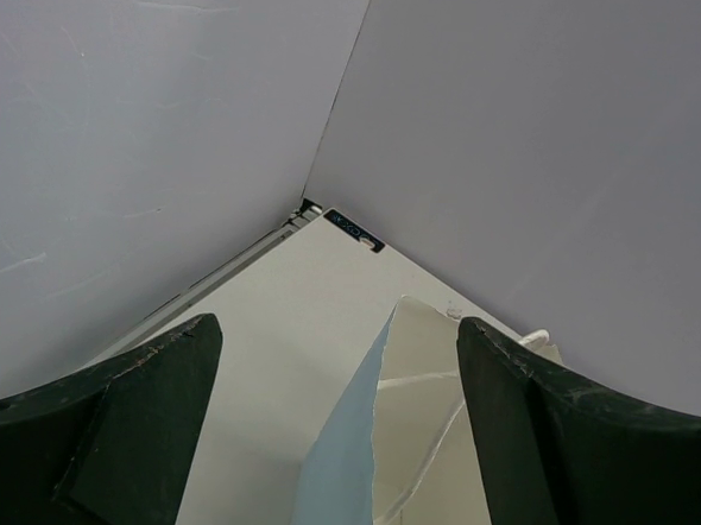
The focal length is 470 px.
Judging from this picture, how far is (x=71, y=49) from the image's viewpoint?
293mm

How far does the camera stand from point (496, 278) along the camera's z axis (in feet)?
2.359

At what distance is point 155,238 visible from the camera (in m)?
0.489

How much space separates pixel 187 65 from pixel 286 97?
186 millimetres

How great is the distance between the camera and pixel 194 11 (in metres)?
0.360

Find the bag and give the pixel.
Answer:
[339,495]

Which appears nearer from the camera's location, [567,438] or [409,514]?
[567,438]

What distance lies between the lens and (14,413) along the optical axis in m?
0.069

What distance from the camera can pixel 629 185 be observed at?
57.0cm

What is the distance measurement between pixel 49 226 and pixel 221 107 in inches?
7.54

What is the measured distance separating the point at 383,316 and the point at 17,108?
1.567ft

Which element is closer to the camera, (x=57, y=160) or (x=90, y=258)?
(x=57, y=160)

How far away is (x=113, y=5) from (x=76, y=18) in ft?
0.090

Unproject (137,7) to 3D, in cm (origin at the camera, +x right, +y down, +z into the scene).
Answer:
(-14.3, -17.1, 31.6)

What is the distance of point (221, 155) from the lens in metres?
0.506

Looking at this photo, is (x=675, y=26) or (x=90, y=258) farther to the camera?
(x=675, y=26)

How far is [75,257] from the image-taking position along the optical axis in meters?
0.400

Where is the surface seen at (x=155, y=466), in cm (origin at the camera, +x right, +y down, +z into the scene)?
(-4.3, 4.5, 10.2)
